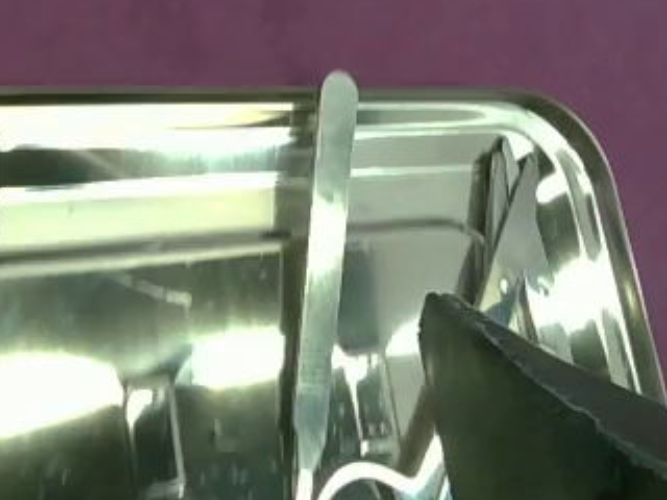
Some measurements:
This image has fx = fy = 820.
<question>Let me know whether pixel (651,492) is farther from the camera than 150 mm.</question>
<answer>no</answer>
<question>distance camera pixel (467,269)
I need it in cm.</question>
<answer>~23.9 cm</answer>
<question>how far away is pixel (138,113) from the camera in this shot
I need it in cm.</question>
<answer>~19.8 cm</answer>
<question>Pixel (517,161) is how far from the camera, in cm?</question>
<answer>~25.2 cm</answer>
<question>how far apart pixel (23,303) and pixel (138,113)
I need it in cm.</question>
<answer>~5.5 cm</answer>
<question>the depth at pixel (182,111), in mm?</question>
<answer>~203 mm</answer>
